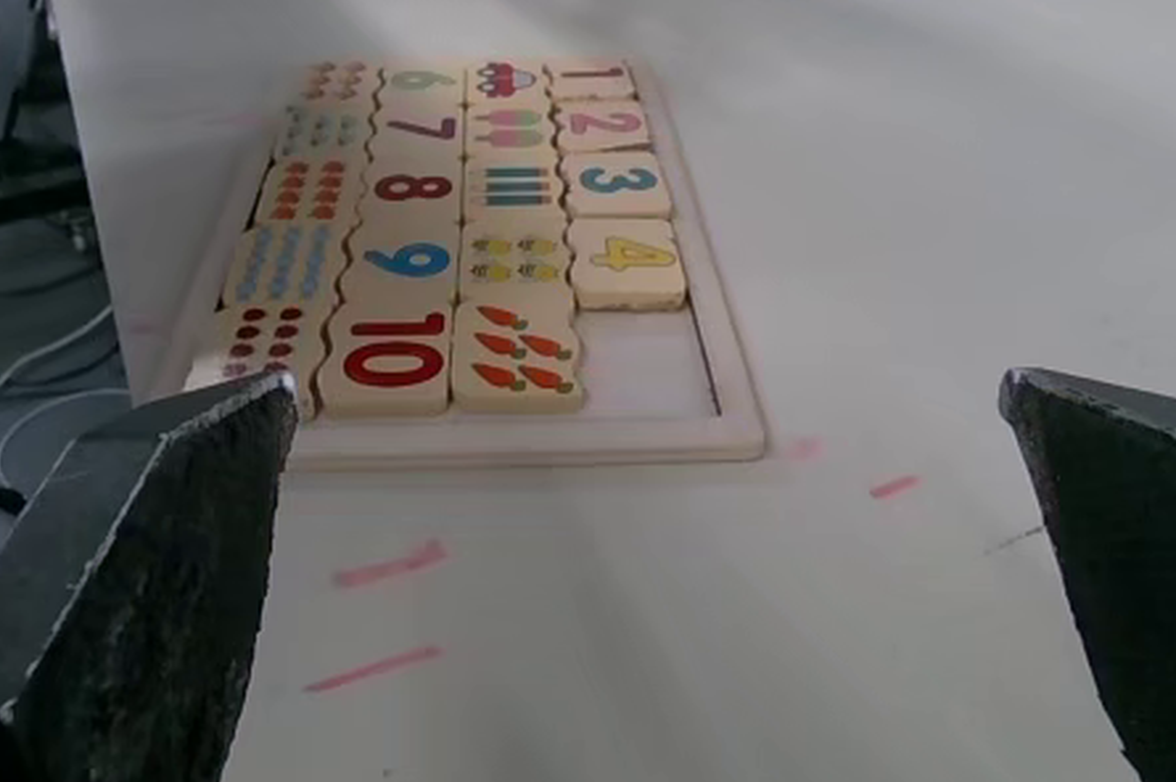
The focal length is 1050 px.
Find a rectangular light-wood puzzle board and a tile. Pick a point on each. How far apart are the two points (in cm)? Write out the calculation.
Rectangular light-wood puzzle board: pixel (461, 247), depth ≈ 27.7 cm
Tile: pixel (624, 268), depth ≈ 26.8 cm
Gap across the image ≈ 4.3 cm
Depth gap = 27.7 − 26.8 = 0.9 cm
Distance = √(gap across the image² + depth gap²) = √(4.3² + 0.9²) = 4.4 cm
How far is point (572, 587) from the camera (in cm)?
18.8
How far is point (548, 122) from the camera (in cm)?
33.8
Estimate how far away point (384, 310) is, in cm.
25.3
